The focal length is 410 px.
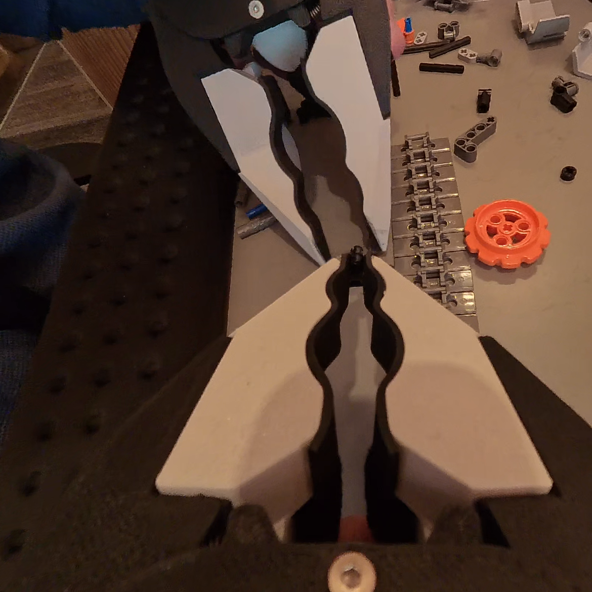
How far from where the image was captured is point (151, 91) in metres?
0.32

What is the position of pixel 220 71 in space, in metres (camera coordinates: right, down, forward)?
(-0.029, -0.095, 0.180)

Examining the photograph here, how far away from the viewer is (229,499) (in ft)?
0.21

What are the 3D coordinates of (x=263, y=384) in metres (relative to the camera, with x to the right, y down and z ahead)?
(-0.006, 0.018, 0.083)

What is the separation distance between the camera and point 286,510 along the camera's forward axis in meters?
0.07

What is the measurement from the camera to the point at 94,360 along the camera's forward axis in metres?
0.21

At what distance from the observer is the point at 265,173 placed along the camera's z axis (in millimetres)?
194

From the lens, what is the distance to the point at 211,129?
0.19 metres

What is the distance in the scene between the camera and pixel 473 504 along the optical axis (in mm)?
59

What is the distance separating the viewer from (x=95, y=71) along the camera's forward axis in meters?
0.76

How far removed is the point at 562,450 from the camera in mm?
63

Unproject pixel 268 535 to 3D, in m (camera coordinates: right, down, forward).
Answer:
(-0.003, 0.034, 0.058)
